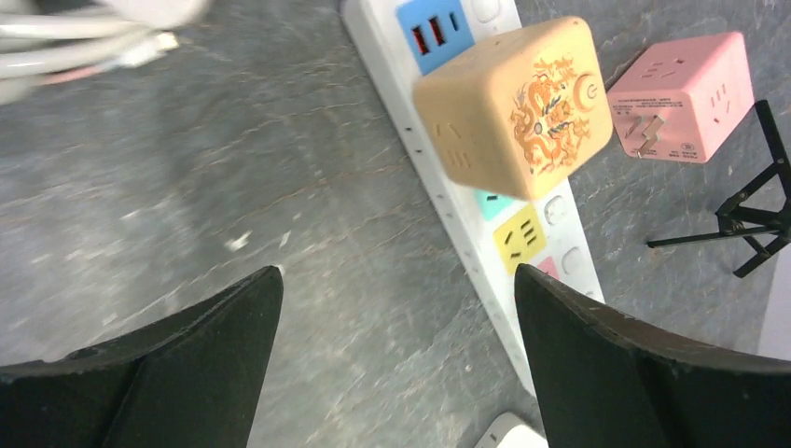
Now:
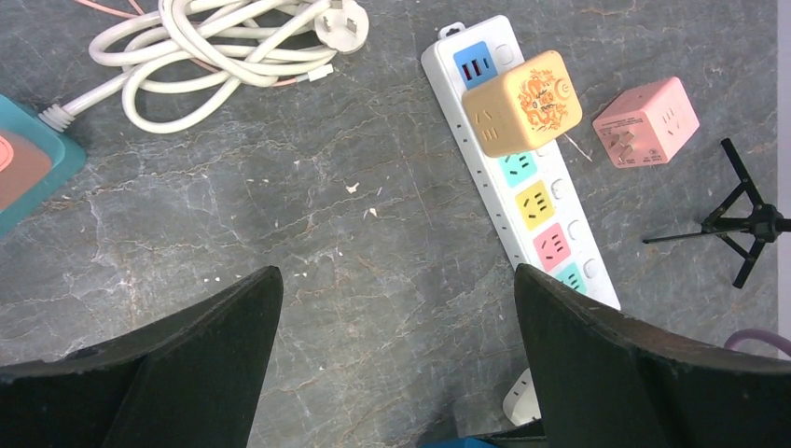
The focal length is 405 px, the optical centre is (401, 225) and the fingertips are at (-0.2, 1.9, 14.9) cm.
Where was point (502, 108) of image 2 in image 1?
[481, 131]
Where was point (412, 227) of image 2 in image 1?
[341, 282]
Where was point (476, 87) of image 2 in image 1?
[437, 72]
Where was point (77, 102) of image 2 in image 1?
out of view
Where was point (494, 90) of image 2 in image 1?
[469, 95]
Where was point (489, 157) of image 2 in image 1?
[455, 183]
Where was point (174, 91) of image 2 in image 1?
out of view
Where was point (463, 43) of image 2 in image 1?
out of view
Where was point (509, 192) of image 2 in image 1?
[484, 227]
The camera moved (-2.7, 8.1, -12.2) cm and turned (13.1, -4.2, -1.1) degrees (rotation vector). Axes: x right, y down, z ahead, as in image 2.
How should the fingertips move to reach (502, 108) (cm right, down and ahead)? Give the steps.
In image 1: (481, 131)
Lens distortion: small
Corrected for the turn = (481, 131) rotated by (-13.1, 4.2, 1.1) degrees = (511, 226)
Parallax in y = 226 - 108 = 118 px
Pixels from centre = 226 - 225 = 1 px
Depth = (focal length * move down - pixels from centre * move ahead) / parallax = (405 * 8.1 - 1 * (-12.2)) / 118 = (3280.5 - (-12.2)) / 118 = 3292.7 / 118 = 27.9 cm
Right of the camera = (x - centre x) * depth / focal length = (502 - 401) * 27.9 / 405 = 7.0 cm
Down from the camera = (y - centre y) * depth / focal length = (108 - 225) * 27.9 / 405 = -8.1 cm
Offset = (right, down, depth) - fingertips = (7.0, -8.1, 27.9) - (-0.2, 1.9, 14.9) = (7.2, -10.0, 13.0) cm
If I closed now, would that point be between the fingertips? no
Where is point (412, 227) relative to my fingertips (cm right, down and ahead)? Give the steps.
In image 1: (341, 282)
Lens distortion: small
Corrected for the turn = (341, 282) rotated by (-13.1, 4.2, 1.1) degrees = (366, 379)
Parallax in y = 379 - 227 = 152 px
Pixels from centre = 379 - 225 = 154 px
Depth = (focal length * move down - pixels from centre * move ahead) / parallax = (405 * 8.1 - 154 * (-12.2)) / 152 = (3280.5 - (-1878.8)) / 152 = 5159.3 / 152 = 33.9 cm
Right of the camera = (x - centre x) * depth / focal length = (412 - 401) * 33.9 / 405 = 0.9 cm
Down from the camera = (y - centre y) * depth / focal length = (227 - 225) * 33.9 / 405 = 0.2 cm
Offset = (right, down, depth) - fingertips = (0.9, 0.2, 33.9) - (-0.2, 1.9, 14.9) = (1.1, -1.7, 19.0) cm
If I closed now, would that point be between the fingertips? no
